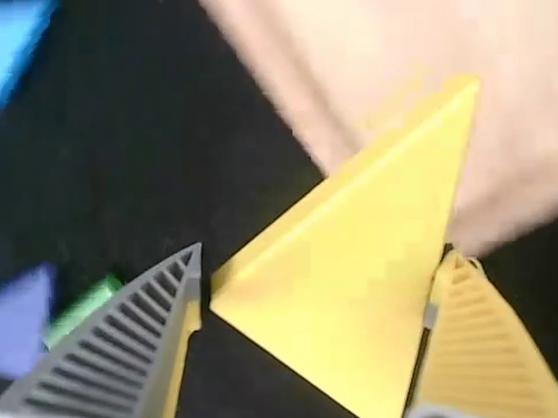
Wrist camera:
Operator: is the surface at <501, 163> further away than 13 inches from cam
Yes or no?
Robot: No.
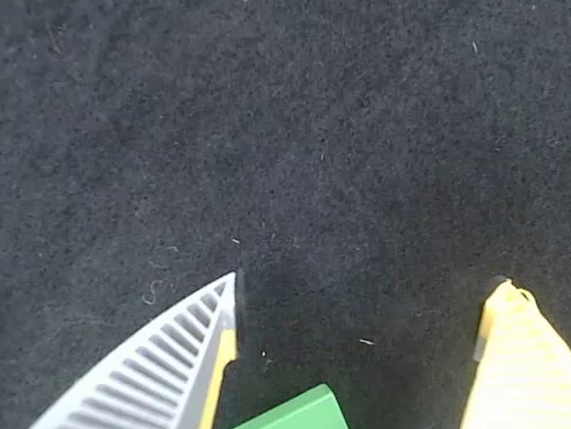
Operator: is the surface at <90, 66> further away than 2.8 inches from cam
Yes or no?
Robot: Yes.
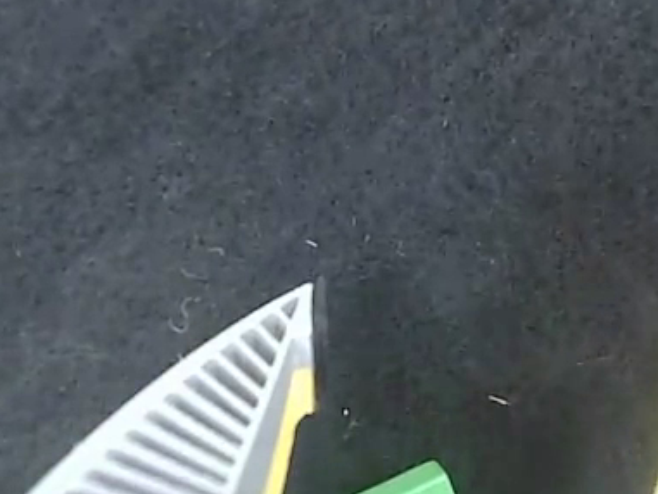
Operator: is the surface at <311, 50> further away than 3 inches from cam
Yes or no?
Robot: Yes.
